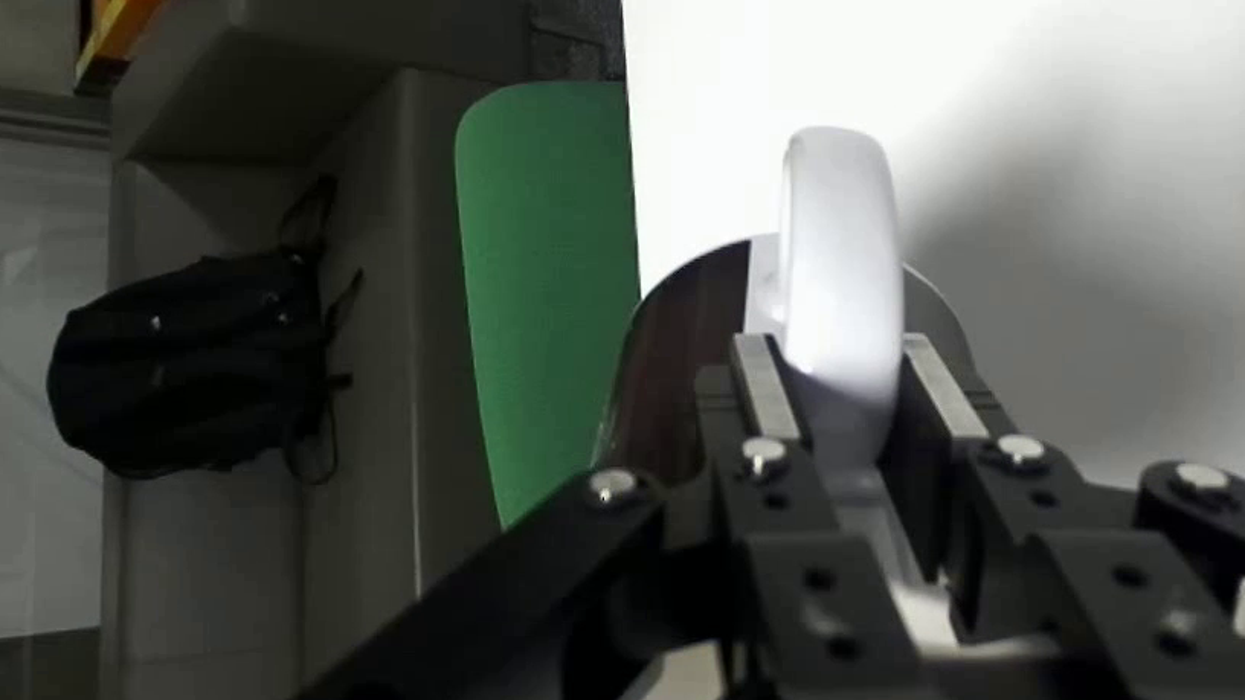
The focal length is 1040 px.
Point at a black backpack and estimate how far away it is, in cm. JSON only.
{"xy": [189, 382], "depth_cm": 169.0}
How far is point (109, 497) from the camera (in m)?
1.767
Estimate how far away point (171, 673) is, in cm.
172.2
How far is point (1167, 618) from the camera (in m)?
0.092
